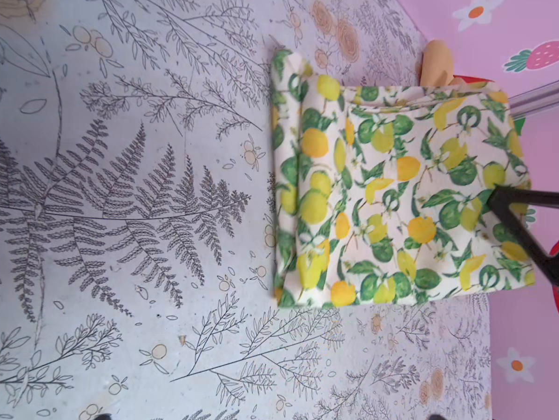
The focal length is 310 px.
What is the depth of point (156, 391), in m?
0.18
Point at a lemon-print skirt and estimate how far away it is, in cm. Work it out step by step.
Location: (394, 190)
Opposite edges: (274, 179), (529, 175)
Size in the image = √((529 - 274)² + (179 - 175)²) = 255 px
Physical size ≈ 20.6 cm
Depth = focal length × physical size / size in the image = 310 × 20.6 / 255 = 25.0 cm
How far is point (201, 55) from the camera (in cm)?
21.2
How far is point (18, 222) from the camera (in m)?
0.14
